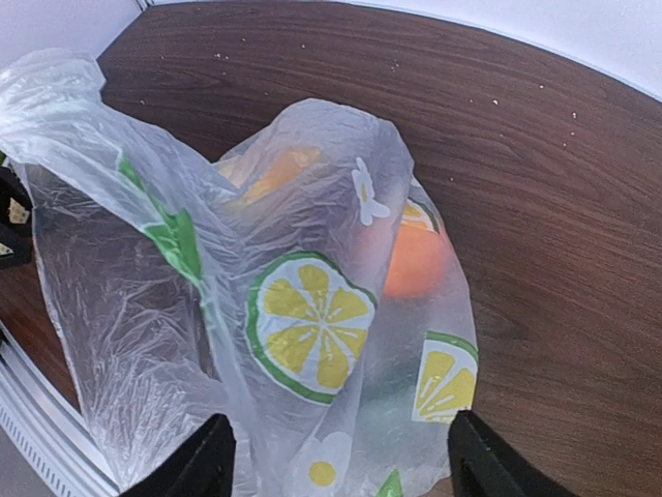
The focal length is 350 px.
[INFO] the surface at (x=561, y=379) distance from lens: 0.259m
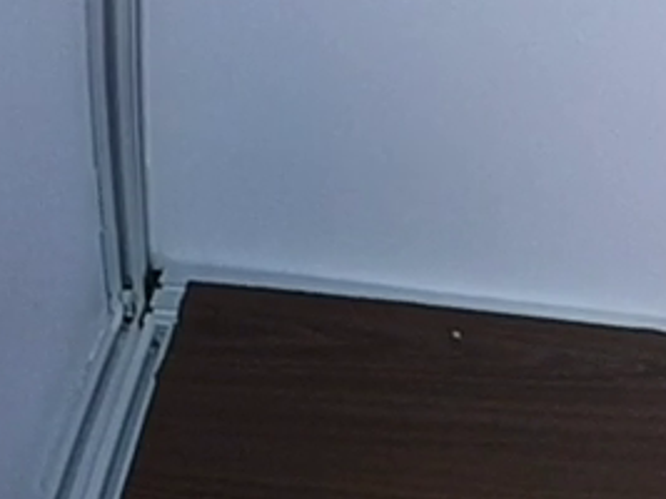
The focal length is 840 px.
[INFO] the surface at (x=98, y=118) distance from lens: 0.569m
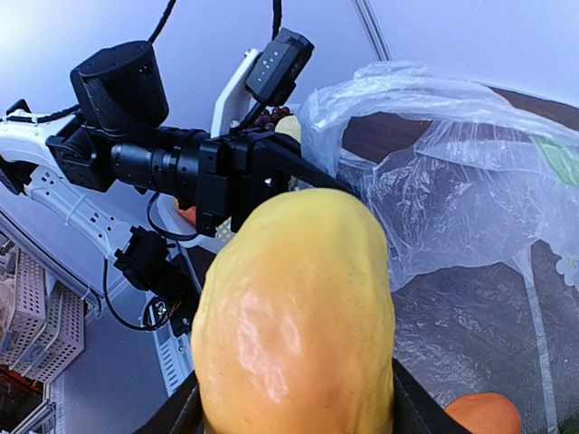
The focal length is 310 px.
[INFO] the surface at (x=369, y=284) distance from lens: 0.074m
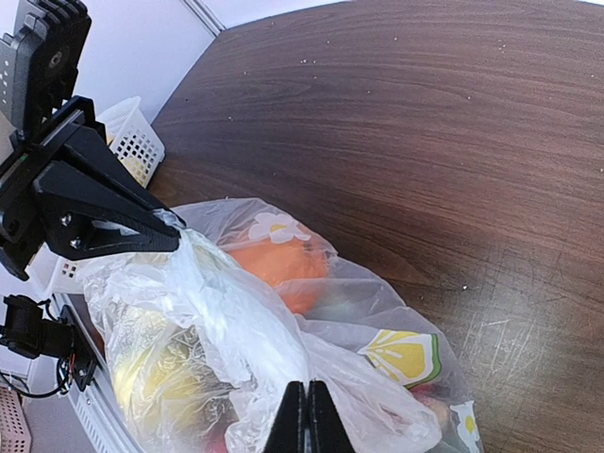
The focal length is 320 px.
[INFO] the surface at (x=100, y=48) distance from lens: 0.520m
